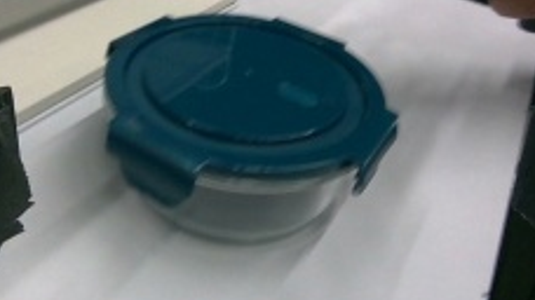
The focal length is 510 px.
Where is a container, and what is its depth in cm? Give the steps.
Position in the image: (247, 118)
Opposite edges: (109, 128), (397, 128)
Size in the image = 397 - 109 = 288 px
Physical size ≈ 13.9 cm
Depth = focal length × physical size / size in the image = 510 × 13.9 / 288 = 24.6 cm
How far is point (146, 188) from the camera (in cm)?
23.0
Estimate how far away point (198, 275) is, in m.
0.244
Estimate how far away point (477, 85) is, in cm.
42.1
